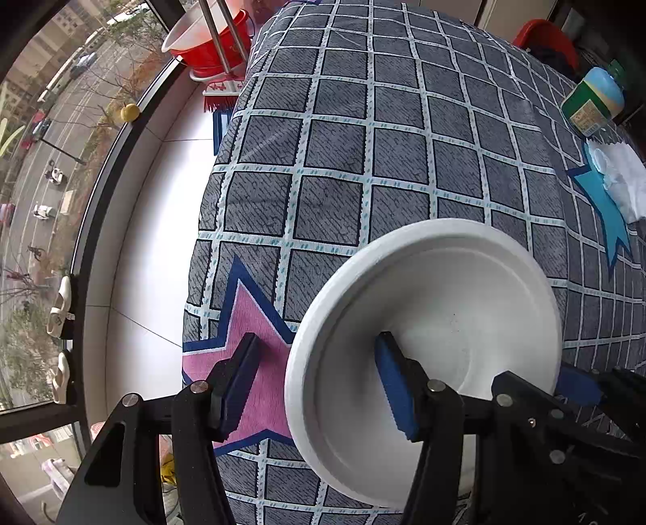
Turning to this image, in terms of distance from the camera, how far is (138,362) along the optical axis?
73.7 cm

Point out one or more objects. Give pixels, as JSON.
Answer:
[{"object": "checked tablecloth", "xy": [363, 161]}, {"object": "red bucket", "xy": [209, 45]}, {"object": "white cloth", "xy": [625, 181]}, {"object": "green jar", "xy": [594, 101]}, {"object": "white paper plate", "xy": [436, 323]}]

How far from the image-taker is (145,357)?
736mm

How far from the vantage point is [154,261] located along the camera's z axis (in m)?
0.77

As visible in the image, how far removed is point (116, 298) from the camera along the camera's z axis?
77.4 centimetres

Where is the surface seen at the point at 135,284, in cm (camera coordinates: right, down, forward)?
(-70.0, 4.1, 76.9)

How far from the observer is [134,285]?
77.0cm

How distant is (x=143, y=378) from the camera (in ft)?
2.39

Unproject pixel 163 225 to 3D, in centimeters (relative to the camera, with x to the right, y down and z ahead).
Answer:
(-57.0, -18.1, 78.0)

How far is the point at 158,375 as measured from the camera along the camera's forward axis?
0.72 metres

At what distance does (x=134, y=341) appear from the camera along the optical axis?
2.453ft
